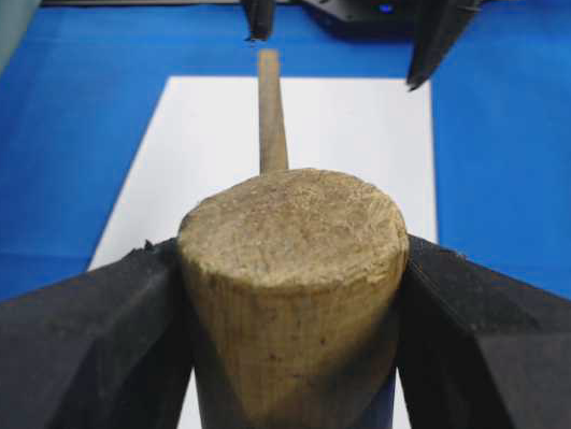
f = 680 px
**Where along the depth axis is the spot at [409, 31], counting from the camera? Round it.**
~63 cm.

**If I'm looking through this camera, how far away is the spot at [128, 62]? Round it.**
~63 cm.

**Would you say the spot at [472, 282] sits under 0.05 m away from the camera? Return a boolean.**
False

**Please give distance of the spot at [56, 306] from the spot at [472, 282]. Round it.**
~7 cm.

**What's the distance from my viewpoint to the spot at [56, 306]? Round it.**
~11 cm.

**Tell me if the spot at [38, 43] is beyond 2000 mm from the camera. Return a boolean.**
False

